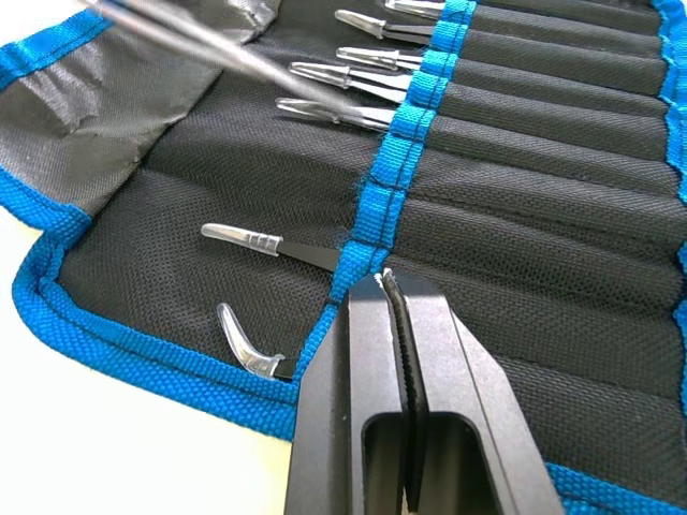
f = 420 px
sensor-to-pixel (674,239) distance: 4.1 inches.
true distance pixel (225,18) to pixel (600,371): 6.6 inches.
farther target (pixel (292,232), pixel (225,18)): Pixel (225,18).
pixel (230,447) distance to camera: 3.5 inches.
pixel (595,63) observed depth: 5.9 inches.
